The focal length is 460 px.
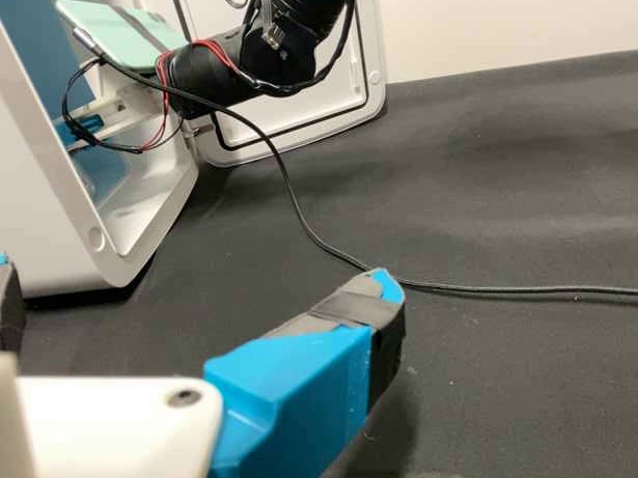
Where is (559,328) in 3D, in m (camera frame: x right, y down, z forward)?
(0.134, 0.050, 0.264)

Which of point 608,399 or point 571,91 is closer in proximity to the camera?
point 608,399

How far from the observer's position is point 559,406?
22.5 centimetres

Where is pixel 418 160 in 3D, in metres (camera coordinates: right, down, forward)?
(0.105, -0.084, 0.493)

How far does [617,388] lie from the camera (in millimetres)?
227

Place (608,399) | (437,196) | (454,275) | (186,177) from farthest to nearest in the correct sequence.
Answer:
1. (186,177)
2. (437,196)
3. (454,275)
4. (608,399)

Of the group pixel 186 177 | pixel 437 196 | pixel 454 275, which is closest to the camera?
pixel 454 275

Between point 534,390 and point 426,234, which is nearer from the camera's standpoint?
point 534,390

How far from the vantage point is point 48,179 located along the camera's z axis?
0.31 m

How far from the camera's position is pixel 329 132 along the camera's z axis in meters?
0.61

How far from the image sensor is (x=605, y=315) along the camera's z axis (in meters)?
0.27

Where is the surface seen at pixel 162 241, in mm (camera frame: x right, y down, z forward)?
(-154, 2, 457)

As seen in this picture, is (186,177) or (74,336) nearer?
(74,336)

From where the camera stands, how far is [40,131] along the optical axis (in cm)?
29.9

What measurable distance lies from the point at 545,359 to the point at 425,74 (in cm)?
56.6

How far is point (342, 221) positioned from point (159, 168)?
26.4 centimetres

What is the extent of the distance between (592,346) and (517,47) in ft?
1.80

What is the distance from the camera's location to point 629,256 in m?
0.30

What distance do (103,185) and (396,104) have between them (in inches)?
16.01

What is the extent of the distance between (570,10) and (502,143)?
11.54 inches

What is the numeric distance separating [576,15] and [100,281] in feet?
2.20

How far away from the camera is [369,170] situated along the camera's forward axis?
499 mm

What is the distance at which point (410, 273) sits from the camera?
33.3 centimetres
